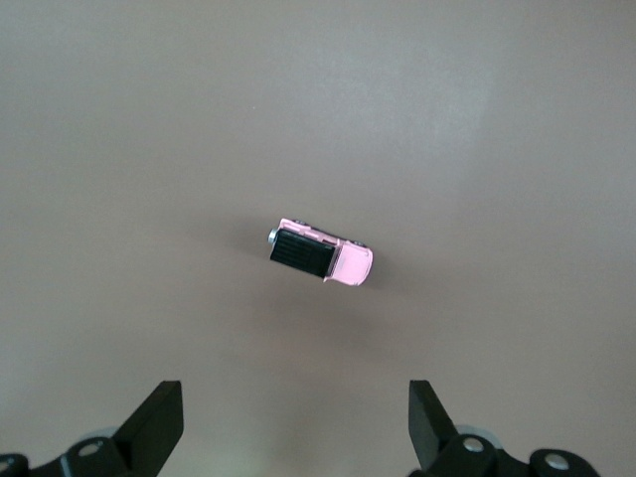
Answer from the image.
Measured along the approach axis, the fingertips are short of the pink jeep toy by 12 in.
